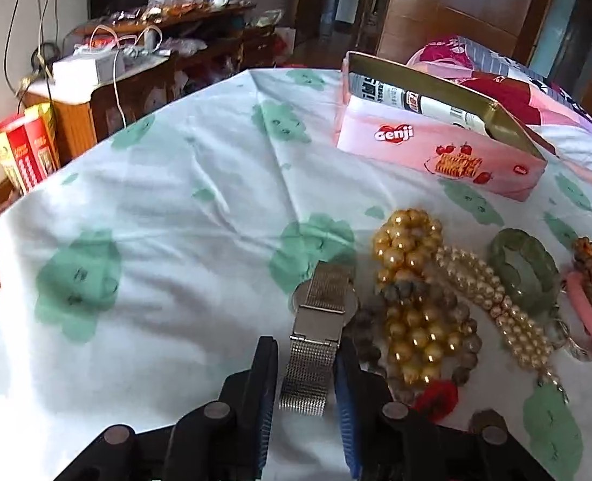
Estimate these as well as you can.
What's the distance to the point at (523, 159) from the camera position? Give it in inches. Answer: ~9.0 inches
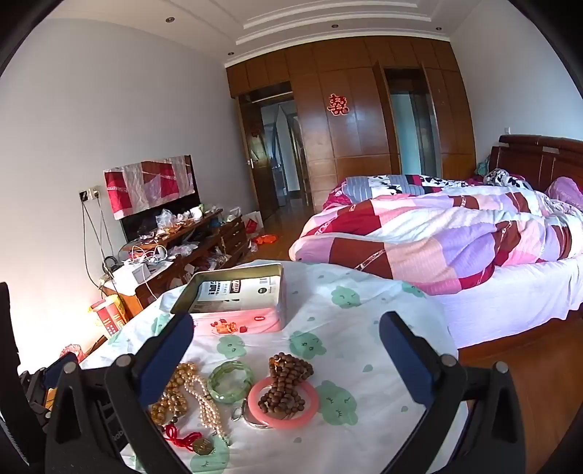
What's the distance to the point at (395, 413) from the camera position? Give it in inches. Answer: ~6.2 inches
